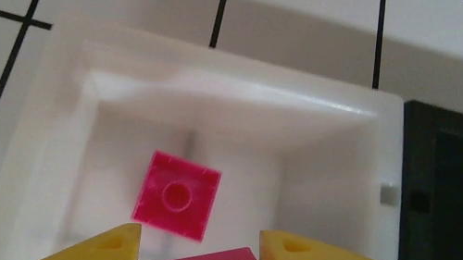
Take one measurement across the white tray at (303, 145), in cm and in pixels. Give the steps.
Actual span ≈ 12.5 cm
Opposite edges: (6, 161), (402, 127)
Apparent span = sqrt((402 - 6)^2 + (161 - 127)^2) = 397 px
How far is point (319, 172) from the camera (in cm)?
15.2
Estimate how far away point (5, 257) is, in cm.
9.8
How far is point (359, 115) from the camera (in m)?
0.123
